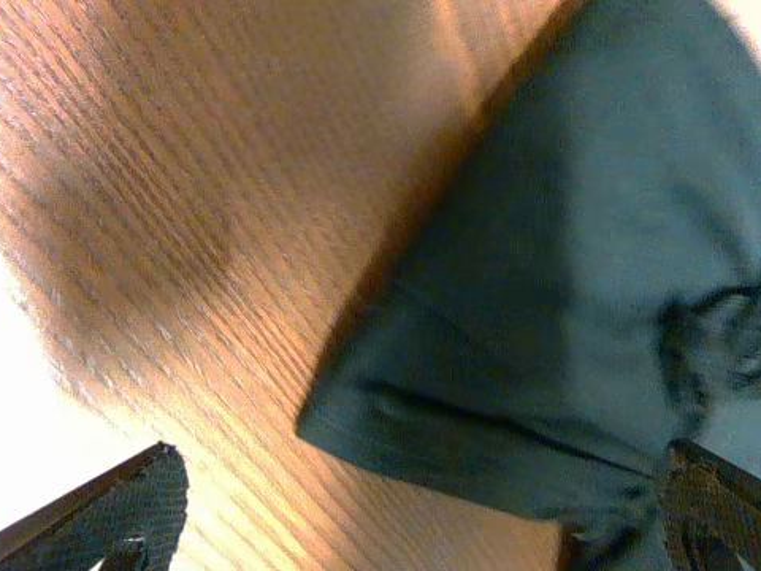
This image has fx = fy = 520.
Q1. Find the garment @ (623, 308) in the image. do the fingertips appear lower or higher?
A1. Lower.

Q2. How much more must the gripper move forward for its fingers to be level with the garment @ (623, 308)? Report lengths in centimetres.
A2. 10.0 cm.

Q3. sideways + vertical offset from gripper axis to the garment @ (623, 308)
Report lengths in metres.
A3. 0.081 m right / 0.021 m down.

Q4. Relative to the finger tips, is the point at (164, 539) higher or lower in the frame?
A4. Lower.

